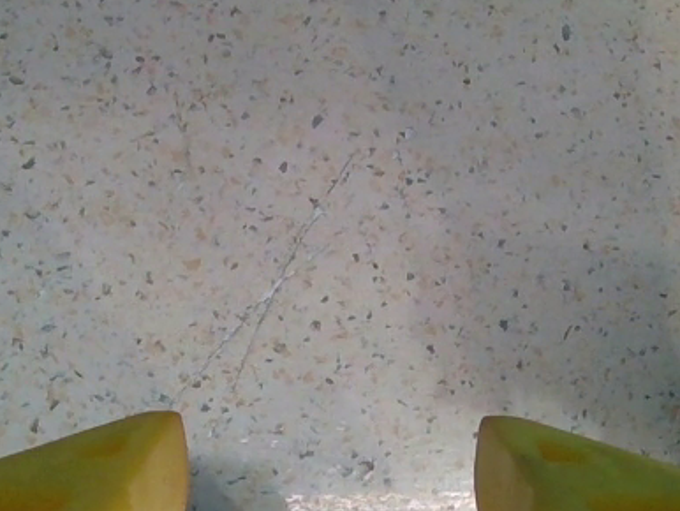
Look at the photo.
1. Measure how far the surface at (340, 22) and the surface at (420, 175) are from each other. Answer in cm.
about 5.8 cm
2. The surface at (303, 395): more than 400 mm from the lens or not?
no
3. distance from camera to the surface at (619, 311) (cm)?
about 25.4 cm
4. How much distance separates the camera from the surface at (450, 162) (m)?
about 0.235 m
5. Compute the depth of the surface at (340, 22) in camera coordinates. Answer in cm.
about 22.2 cm
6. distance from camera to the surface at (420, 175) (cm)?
about 23.3 cm
